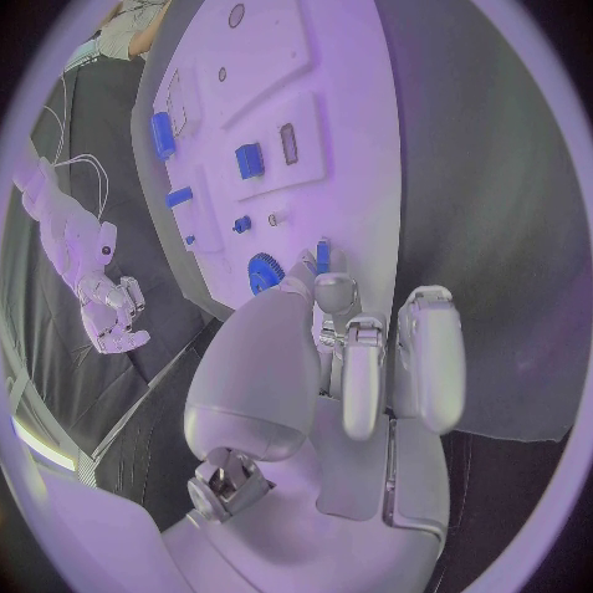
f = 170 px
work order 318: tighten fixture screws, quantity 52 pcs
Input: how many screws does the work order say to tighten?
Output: 52 pcs
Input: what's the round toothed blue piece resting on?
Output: it's resting on the pale board or table.
Input: Which one is farther, camera-wise: the surface at <204, 189> or the surface at <445, 267>?
Output: the surface at <204, 189>
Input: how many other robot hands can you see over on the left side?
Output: just one
Input: Is it the case that the surface at <152, 262> is closer to the camera than the gear at pixel <264, 275>?
Output: no
Input: From the camera's point of view, is the surface at <225, 300> more than 0.5 m away?
Output: no
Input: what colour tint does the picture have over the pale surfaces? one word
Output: purple
